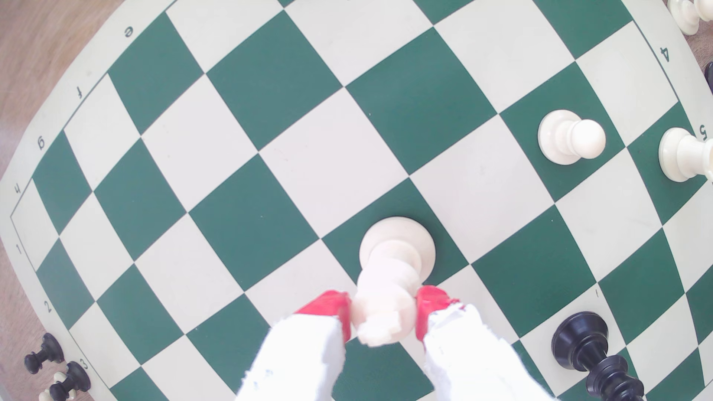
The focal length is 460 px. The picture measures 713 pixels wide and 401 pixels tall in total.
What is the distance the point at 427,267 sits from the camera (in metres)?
0.149

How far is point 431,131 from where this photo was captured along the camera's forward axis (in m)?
0.152

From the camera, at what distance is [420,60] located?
0.484ft

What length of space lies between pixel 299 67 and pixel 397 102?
36mm

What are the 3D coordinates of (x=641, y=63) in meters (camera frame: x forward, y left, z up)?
(0.141, -0.104, 0.057)

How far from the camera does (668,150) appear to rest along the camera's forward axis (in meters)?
0.139

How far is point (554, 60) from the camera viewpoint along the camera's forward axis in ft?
0.472

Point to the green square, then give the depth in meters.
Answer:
(444, 239), 0.157 meters

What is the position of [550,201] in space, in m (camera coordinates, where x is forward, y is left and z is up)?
(0.153, -0.062, 0.003)

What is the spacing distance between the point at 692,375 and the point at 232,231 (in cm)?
22.9

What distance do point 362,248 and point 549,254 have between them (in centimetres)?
6.8

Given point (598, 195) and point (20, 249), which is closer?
point (598, 195)

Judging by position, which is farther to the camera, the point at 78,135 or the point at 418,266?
the point at 78,135

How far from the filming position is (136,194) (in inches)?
6.42

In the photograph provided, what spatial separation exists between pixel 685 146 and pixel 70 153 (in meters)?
0.256

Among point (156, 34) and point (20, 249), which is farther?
point (20, 249)

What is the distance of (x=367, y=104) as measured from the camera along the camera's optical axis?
15.1cm

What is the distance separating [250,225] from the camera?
0.529ft
